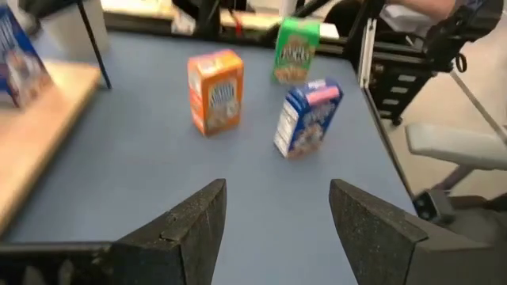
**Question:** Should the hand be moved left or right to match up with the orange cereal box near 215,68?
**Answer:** left

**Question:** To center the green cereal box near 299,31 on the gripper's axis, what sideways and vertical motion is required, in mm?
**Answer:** 68 right and 91 up

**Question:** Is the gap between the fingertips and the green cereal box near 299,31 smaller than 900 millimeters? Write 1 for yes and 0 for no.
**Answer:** 1

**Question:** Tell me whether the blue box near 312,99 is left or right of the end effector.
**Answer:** right

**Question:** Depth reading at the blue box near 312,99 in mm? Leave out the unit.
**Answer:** 338

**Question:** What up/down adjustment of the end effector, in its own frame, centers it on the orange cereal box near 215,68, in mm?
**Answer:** 34 up

